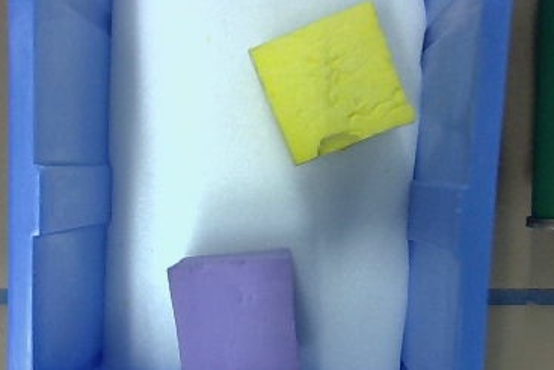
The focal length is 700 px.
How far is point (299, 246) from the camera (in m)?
0.389
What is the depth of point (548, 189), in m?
0.346
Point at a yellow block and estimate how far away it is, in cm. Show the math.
Position in the image: (331, 82)
Endpoints: (270, 109), (392, 60)
Size in the image = √((392 − 270)² + (109 − 60)²) = 131 px
Actual size ≈ 6.1 cm
Depth = focal length × actual size / size in the image = 700 × 6.1 / 131 = 32.6 cm
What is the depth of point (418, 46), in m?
0.377
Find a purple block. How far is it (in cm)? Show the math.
Position in the image: (233, 317)
Endpoints: (175, 322), (294, 314)
Size in the image = √((294 − 175)² + (322 − 314)²) = 119 px
Actual size ≈ 5.8 cm
Depth = focal length × actual size / size in the image = 700 × 5.8 / 119 = 34.1 cm
